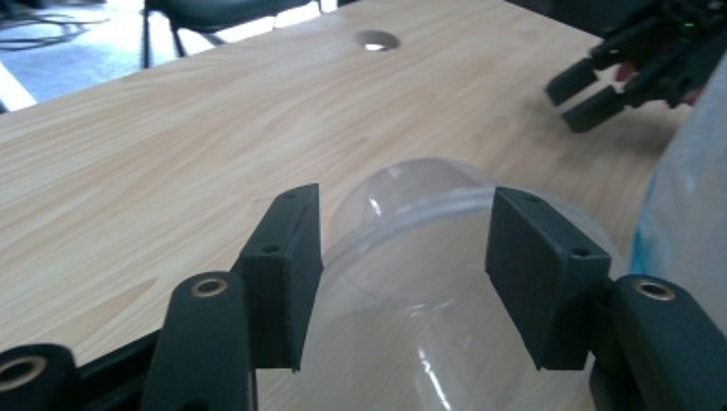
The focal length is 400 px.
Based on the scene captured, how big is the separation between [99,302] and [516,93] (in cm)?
36.8

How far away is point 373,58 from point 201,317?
38.1cm

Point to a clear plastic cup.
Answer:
(412, 252)

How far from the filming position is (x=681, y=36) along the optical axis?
0.887ft

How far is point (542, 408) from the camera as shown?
18.7 cm

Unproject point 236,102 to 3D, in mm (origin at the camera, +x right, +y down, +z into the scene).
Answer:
(-103, -83, 327)

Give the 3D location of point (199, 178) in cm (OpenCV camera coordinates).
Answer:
(-10.8, -1.8, 26.5)

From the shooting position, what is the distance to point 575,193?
29.4 cm

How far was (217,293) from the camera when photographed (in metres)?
0.067

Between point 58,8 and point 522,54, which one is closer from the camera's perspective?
point 522,54

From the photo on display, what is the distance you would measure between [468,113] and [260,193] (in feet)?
0.640

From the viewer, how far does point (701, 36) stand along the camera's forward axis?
0.851 ft

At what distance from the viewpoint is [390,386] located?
0.188 meters

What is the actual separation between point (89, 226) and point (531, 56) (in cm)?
43.9

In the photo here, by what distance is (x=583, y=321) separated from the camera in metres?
0.076

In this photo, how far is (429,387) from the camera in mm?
189

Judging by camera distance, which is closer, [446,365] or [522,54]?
[446,365]

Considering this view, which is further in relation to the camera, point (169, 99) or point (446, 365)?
point (169, 99)
